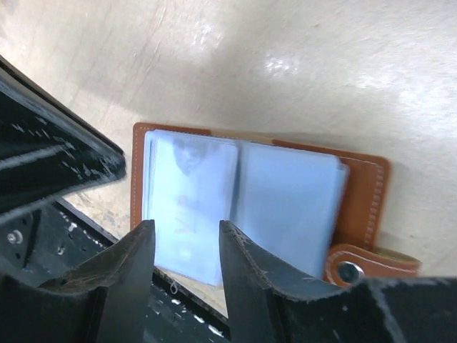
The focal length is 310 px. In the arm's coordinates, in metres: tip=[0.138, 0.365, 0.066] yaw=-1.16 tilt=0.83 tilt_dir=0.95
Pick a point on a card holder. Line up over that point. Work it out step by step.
Card holder: at (353, 251)
Going straight down, the gripper lands at: (221, 211)
Gap right in the picture ≈ 0.071 m
Gap up in the picture ≈ -0.002 m
Picture right, in the arm's axes = (cos(yaw), sin(yaw)) = (cos(-1.16), sin(-1.16)) = (0.399, -0.917)
Picture up, in the arm's axes = (-sin(yaw), cos(yaw)) = (0.917, 0.399)
Move = gap right * picture right + gap up * picture up = 0.071 * (0.399, -0.917) + (-0.002) * (0.917, 0.399) = (0.026, -0.066) m
Goal = tip + move = (0.138, 0.365) + (0.026, -0.066) = (0.164, 0.299) m
Distance to move = sqrt(0.026^2 + (-0.066)^2) = 0.071 m
Already lined up (within 0.02 m)? 0.071 >= 0.02, so no
